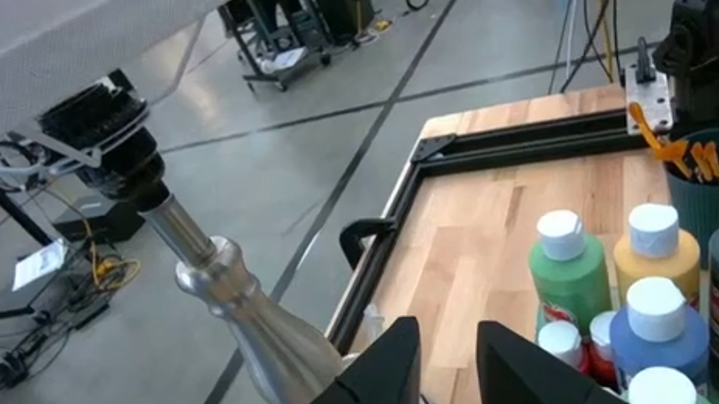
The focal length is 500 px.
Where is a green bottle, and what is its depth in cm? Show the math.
Position in the image: (569, 268)
Edge pixels: (559, 210), (576, 325)
Apparent size = √((576 − 559)² + (325 − 210)²) = 116 px
Actual size ≈ 8.2 cm
Distance from the camera = focal length × actual size / apparent size = 500 × 8.2 / 116 = 35.3 cm
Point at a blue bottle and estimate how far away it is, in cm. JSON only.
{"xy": [657, 325], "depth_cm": 25.5}
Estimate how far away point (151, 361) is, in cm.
212.6
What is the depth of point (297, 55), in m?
4.27
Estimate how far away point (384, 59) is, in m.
3.81
